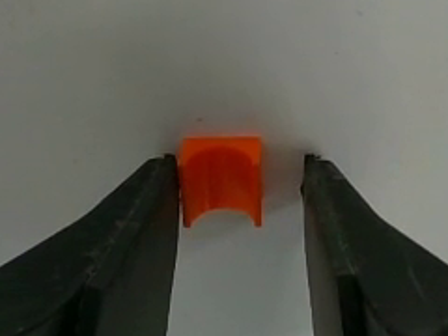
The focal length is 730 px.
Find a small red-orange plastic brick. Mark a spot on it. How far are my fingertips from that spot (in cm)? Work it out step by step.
Where the fingertips would meet: at (239, 176), depth ≈ 14.9 cm
Small red-orange plastic brick: at (217, 167), depth ≈ 14.5 cm
Ahead = object depth − fingertip depth = 14.5 − 14.9 = -0.4 cm
Right of the fingertips ≈ -0.4 cm
Down from the fingertips ≈ -0.2 cm
Total distance = √(ahead² + right² + down²) = √((-0.4)² + (-0.4)² + (-0.2)²) = 0.6 cm
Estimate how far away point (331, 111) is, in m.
0.143
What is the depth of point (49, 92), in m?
0.142
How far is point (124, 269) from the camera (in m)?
0.100
